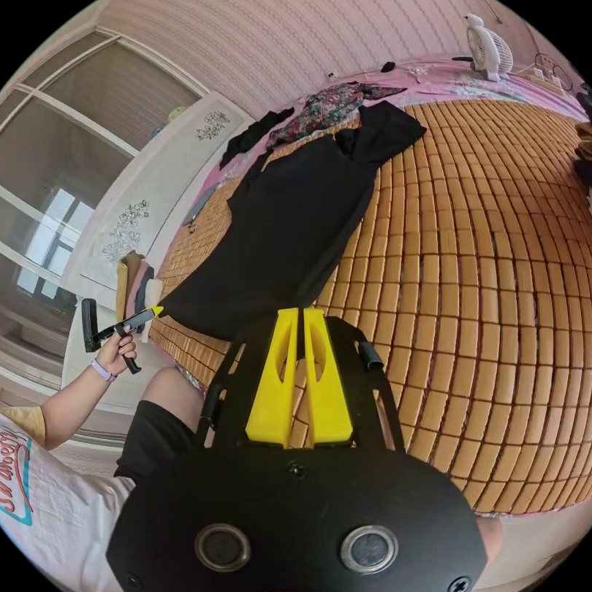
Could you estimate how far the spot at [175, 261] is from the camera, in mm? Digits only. 806
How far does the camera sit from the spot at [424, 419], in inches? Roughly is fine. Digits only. 6
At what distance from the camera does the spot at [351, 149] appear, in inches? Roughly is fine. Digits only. 13
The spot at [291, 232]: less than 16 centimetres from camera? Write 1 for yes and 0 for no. 0
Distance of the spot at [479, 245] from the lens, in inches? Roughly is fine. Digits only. 7
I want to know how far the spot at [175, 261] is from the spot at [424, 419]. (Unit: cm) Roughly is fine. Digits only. 96
